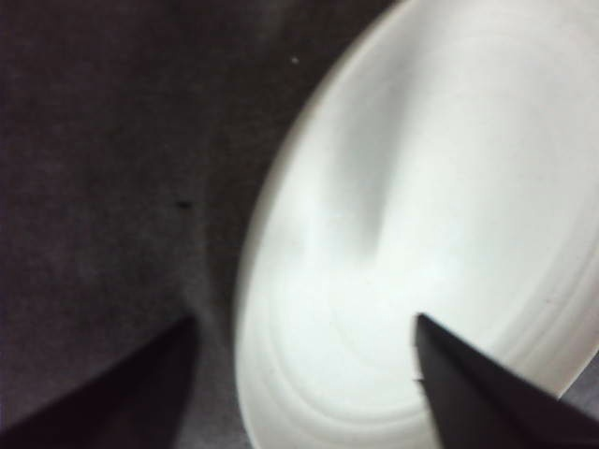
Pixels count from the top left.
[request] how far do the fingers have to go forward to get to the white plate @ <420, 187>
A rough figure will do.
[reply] 1 inch
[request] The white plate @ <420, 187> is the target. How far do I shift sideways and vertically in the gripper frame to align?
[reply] 3.6 cm to the right; 3.4 cm up
